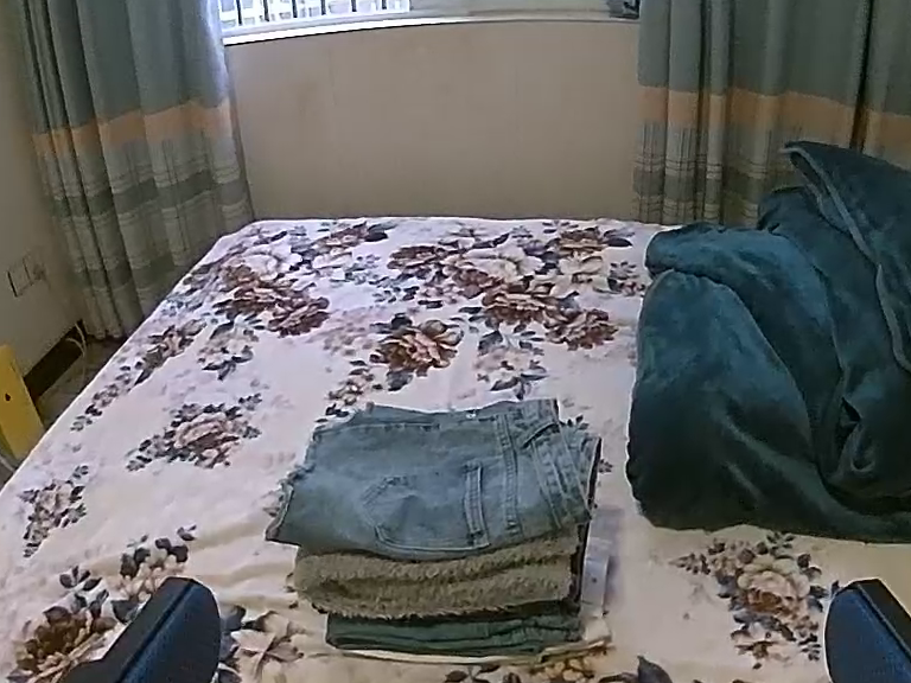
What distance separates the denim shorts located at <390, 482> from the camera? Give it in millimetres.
~850 mm.
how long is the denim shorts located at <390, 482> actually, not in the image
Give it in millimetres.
~351 mm.
